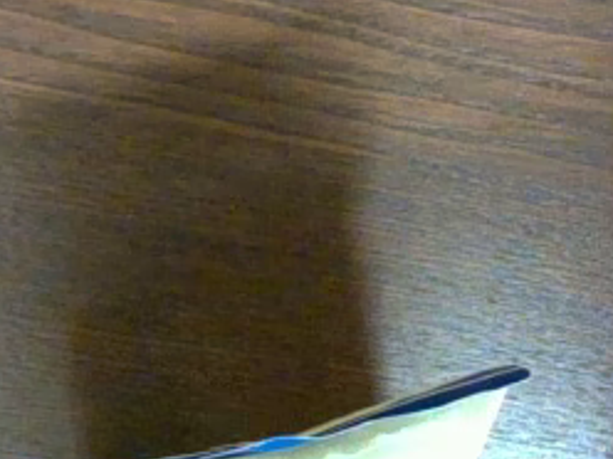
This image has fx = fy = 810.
Measured from the camera, the surface at (218, 38) is 166mm away.
Looking through the camera, the surface at (45, 208) is about 176mm away.
distance from the surface at (45, 208) to the surface at (231, 452) is roughly 70mm
The distance from the camera to the surface at (156, 139) is 172mm.
The vector from the surface at (156, 139) to the surface at (77, 210) has a length of 25mm.
From where the picture was taken, the surface at (503, 457) is about 207mm away.
The distance from the camera to the surface at (77, 210) is 177mm.
